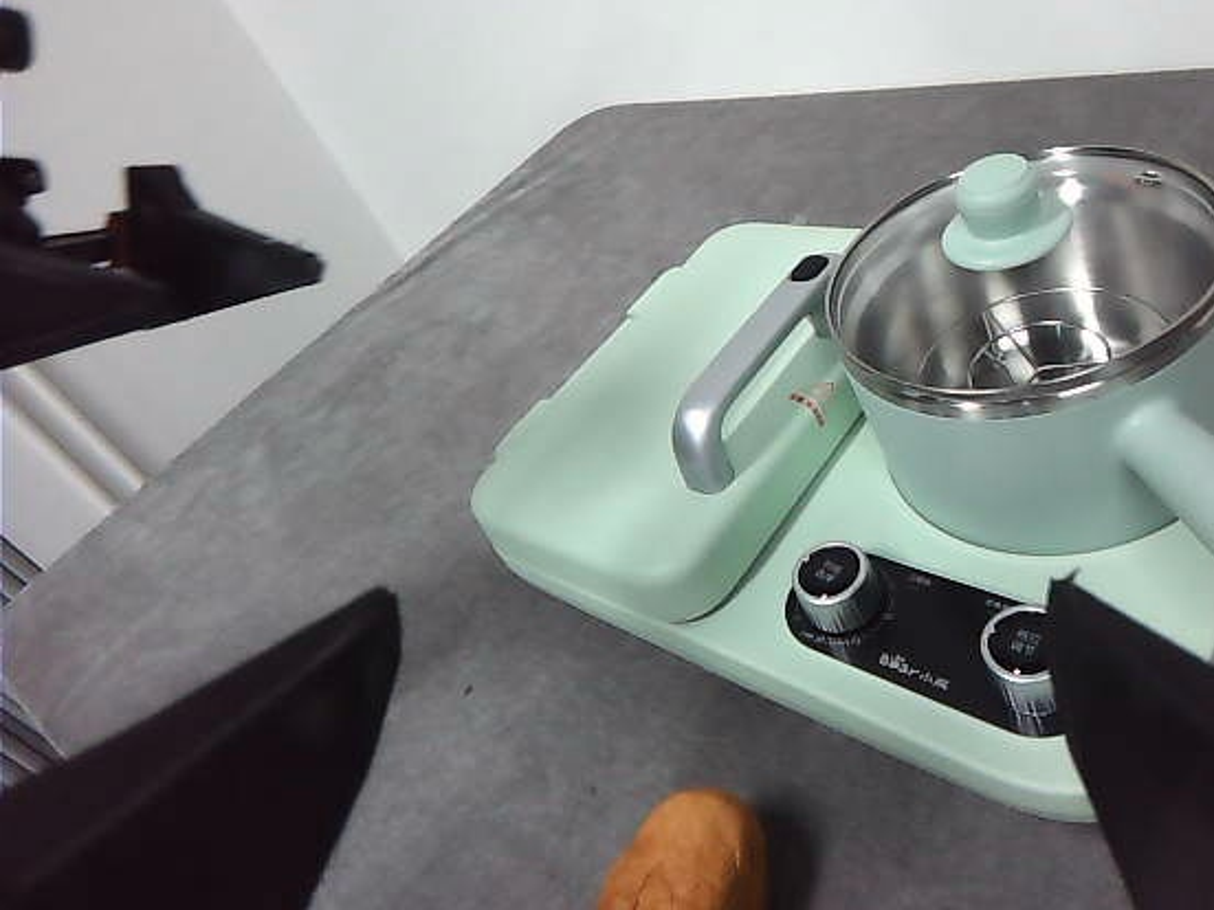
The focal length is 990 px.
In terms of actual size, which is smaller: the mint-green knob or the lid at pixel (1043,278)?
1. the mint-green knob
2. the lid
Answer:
1
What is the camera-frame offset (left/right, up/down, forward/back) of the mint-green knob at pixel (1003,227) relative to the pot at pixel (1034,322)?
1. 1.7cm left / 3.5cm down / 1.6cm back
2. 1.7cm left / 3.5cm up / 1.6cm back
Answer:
2
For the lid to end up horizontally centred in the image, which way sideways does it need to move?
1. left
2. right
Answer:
1
